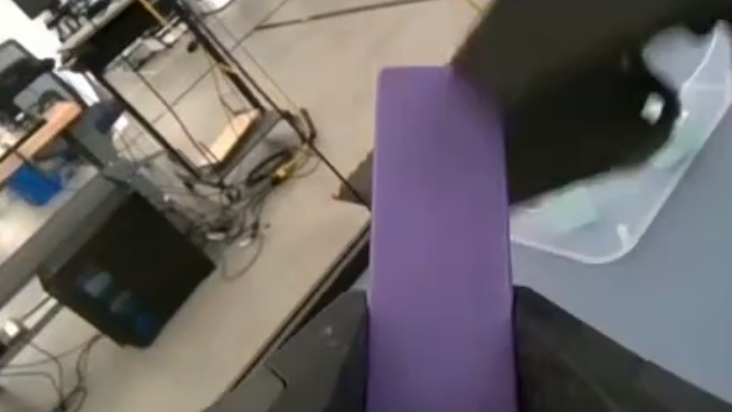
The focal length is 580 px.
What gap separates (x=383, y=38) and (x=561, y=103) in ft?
10.792

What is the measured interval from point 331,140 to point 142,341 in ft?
3.916

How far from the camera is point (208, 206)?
2777 mm

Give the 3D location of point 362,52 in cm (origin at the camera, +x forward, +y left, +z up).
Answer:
(332.8, 1.8, 87.1)

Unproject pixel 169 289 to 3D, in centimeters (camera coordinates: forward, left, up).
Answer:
(238.5, 80.3, -34.1)

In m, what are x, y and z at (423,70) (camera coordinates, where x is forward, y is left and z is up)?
(0.116, -0.011, 0.027)

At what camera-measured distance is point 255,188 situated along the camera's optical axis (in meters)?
2.775

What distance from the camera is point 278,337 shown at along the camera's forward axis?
1.550 feet

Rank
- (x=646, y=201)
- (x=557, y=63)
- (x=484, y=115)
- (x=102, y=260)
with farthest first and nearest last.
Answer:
(x=102, y=260) > (x=646, y=201) > (x=484, y=115) > (x=557, y=63)

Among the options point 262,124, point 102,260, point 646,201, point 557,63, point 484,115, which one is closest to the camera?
point 557,63

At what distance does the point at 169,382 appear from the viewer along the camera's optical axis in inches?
81.78

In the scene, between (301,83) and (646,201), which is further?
(301,83)

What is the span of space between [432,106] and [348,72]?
321.8 cm

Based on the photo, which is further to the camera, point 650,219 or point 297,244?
point 297,244

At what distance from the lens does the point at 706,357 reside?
0.288m

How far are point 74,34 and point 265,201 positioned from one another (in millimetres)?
1061

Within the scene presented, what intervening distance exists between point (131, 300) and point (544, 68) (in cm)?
244.3

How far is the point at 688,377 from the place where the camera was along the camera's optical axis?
0.936 feet

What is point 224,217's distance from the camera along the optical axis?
2.704m

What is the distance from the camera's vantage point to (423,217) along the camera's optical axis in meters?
0.105

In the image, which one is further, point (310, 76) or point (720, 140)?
point (310, 76)

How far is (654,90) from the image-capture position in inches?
6.23

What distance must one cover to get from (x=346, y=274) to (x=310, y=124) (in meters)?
2.544
